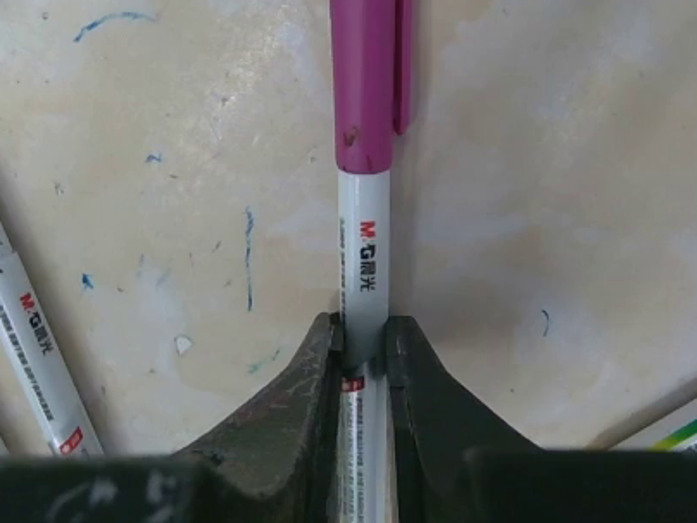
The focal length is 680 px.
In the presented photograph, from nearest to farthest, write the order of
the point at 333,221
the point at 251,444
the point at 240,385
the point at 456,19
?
the point at 251,444, the point at 456,19, the point at 333,221, the point at 240,385

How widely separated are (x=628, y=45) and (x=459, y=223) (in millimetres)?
47

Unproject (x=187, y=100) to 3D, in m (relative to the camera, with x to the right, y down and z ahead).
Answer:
(-0.032, -0.032, 0.137)

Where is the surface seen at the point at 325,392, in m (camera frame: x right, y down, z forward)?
(-0.003, 0.019, 0.101)

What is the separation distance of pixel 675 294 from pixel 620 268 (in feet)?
0.044

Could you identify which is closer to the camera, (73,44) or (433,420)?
(433,420)

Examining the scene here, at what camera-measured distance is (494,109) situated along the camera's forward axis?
0.129 metres

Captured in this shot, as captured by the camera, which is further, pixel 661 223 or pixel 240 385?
pixel 240 385

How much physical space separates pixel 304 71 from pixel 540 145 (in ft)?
0.159

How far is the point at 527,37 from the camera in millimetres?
122

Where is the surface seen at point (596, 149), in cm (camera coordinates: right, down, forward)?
(4.9, -2.2, 12.9)

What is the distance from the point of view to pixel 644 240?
0.136 meters

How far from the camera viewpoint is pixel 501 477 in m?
0.039

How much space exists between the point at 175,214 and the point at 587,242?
0.287ft

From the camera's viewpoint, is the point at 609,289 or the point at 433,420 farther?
the point at 609,289

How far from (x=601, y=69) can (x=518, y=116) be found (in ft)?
0.057

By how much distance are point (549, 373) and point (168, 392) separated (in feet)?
0.299

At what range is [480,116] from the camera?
130mm

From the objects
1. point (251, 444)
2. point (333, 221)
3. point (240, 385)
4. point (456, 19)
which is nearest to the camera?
point (251, 444)

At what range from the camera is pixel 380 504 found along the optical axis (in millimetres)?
162

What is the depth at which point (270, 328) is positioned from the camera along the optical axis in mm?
157

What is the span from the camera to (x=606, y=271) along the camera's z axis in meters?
0.140

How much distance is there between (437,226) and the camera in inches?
5.54
